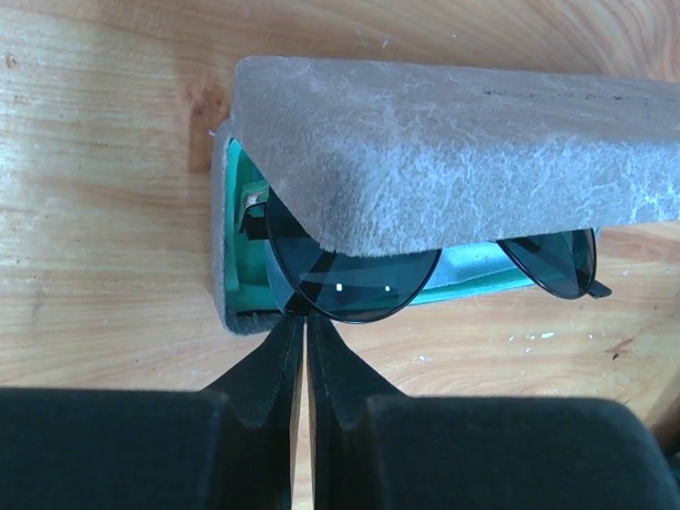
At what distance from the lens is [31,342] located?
136mm

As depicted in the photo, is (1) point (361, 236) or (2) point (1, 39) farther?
(2) point (1, 39)

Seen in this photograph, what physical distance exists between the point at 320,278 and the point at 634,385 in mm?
296

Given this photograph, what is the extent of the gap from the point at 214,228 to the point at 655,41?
0.619ft

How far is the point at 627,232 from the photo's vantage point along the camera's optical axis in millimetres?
247

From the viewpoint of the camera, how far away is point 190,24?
0.12 m

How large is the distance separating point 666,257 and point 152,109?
27.9 cm

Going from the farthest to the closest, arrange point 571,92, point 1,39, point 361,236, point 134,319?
point 134,319 → point 571,92 → point 1,39 → point 361,236

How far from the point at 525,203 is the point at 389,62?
89mm

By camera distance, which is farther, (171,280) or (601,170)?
(171,280)

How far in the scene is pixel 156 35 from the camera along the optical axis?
0.12 m

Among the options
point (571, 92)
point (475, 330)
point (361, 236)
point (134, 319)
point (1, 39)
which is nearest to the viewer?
point (361, 236)

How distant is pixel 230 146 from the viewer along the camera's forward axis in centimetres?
13.1

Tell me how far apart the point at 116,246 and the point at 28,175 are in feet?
0.10

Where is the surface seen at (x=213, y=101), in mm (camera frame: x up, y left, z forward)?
(43, 35, 130)

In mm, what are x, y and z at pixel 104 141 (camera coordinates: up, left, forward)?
(30, 63, 122)

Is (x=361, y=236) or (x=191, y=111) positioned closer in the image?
(x=361, y=236)

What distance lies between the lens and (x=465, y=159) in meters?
0.07

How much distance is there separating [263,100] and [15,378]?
0.385 feet

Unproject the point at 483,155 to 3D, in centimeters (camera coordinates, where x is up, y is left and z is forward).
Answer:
(1.5, -2.1, 7.2)

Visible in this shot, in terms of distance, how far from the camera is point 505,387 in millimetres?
261

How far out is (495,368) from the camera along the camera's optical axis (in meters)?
0.25

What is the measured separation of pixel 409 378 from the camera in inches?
8.73
